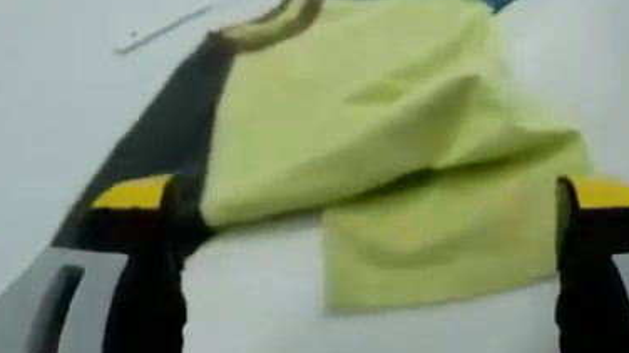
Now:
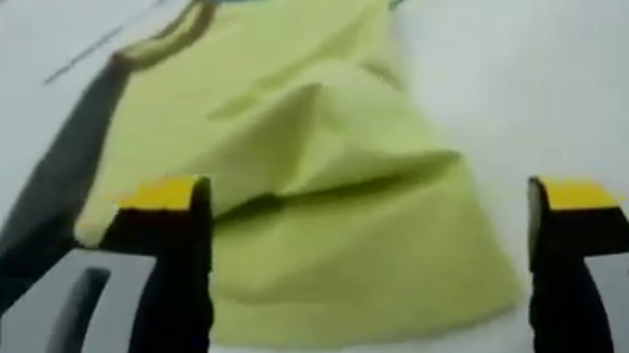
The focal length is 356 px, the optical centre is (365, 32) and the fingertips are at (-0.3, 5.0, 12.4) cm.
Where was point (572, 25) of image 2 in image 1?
[627, 51]
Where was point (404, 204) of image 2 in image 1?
[528, 177]
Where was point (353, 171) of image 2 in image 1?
[499, 147]
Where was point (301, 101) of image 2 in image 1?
[460, 88]
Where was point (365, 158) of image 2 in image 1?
[514, 135]
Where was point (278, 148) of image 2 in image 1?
[439, 127]
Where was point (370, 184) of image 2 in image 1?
[501, 161]
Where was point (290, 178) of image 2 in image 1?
[444, 153]
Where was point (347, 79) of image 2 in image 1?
[490, 73]
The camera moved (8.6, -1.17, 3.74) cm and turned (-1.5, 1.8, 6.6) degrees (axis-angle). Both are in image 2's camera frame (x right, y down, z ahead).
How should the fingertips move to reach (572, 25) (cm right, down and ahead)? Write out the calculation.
Match in image 1: (627, 51)
Lens distortion: too large to triangulate
Depth by eye ~ 26.4 cm
Right of the camera ~ 17.5 cm
Down from the camera ~ -0.5 cm
From the fingertips = (right, down, depth) - fingertips = (17.5, -0.5, 26.4) - (-0.3, 5.0, 12.4) = (17.8, -5.5, 14.0) cm
Is that point where the fingertips would close? no
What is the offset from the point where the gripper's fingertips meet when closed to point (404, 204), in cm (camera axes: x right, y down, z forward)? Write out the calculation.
Match in image 1: (528, 177)
Lens distortion: too large to triangulate
Depth by eye ~ 16.2 cm
Right of the camera ~ 1.9 cm
Down from the camera ~ 8.6 cm
From the fingertips = (right, down, depth) - fingertips = (1.9, 8.6, 16.2) - (-0.3, 5.0, 12.4) = (2.2, 3.6, 3.8) cm
Is that point where the fingertips would close? no
